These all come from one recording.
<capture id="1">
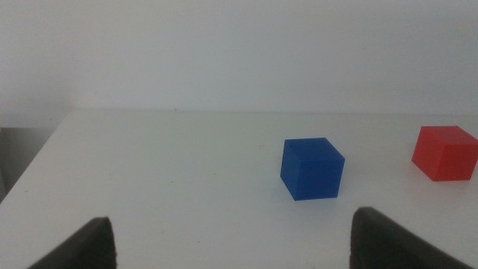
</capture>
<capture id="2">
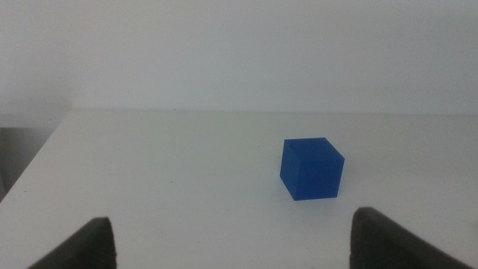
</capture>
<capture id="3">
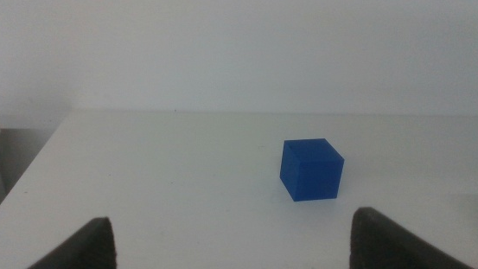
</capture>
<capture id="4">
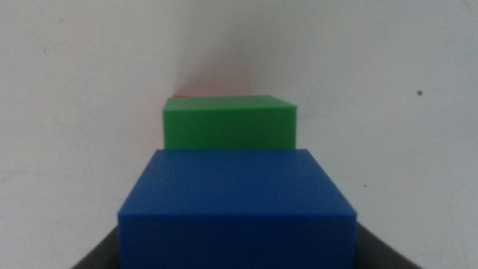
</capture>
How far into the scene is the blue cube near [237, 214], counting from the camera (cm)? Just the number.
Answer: 9.9
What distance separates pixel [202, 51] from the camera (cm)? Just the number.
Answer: 23.8
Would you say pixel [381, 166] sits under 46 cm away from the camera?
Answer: Yes
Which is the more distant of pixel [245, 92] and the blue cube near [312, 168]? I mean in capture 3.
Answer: pixel [245, 92]
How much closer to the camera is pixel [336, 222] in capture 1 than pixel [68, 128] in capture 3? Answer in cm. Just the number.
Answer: 17.6
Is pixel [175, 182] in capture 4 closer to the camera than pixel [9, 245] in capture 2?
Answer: Yes
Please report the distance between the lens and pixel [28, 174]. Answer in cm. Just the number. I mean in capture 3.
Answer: 47.2
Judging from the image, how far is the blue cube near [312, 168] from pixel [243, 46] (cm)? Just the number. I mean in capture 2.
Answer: 27.4
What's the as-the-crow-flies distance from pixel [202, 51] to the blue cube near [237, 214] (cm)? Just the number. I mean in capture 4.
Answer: 15.7
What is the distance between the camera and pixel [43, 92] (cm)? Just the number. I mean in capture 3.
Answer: 63.7
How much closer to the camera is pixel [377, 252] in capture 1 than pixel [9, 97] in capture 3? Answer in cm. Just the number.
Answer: 53.5
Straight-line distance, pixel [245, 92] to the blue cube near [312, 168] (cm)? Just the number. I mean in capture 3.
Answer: 26.8
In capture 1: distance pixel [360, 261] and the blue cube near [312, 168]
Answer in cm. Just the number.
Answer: 31.6
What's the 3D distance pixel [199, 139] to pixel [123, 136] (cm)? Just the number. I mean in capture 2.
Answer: 11.4
